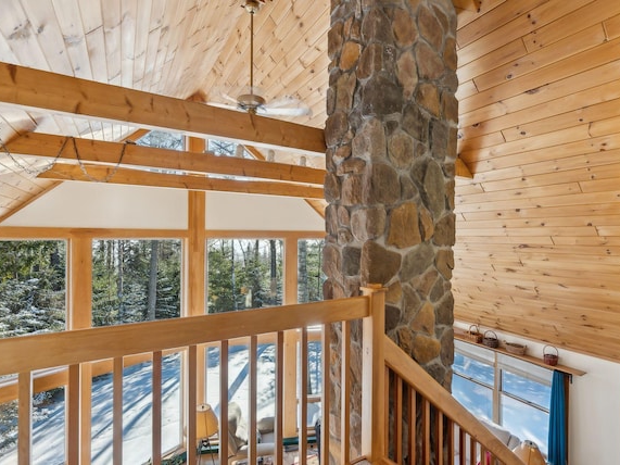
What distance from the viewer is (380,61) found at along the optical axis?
2.08m

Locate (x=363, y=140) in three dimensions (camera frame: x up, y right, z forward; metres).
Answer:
(0.55, 0.32, 2.10)

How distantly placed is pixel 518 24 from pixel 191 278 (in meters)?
5.53

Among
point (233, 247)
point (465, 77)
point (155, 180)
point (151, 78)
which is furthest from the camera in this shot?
point (233, 247)

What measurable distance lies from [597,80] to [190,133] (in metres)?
2.74

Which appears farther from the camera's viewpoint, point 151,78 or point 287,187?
point 287,187

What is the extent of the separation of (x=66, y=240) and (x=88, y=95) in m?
4.11

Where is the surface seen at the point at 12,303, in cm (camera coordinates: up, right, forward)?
(-95, -396, 472)

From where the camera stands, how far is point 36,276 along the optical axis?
488 centimetres

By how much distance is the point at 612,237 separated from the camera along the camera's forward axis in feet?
10.5

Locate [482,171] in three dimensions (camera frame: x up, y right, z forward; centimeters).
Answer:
(63, 178, 358)

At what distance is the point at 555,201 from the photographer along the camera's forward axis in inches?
130

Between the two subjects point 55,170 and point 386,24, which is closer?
point 386,24

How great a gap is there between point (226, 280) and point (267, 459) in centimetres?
297

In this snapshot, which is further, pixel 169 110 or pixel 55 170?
pixel 55 170

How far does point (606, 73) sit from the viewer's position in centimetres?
229

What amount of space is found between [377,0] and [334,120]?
730mm

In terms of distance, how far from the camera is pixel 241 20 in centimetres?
370

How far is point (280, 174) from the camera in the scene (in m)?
4.40

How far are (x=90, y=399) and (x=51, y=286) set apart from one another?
178 centimetres

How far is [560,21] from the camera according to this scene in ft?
7.37

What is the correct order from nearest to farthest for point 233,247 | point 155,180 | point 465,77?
point 465,77 < point 155,180 < point 233,247

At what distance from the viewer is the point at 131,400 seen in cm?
555
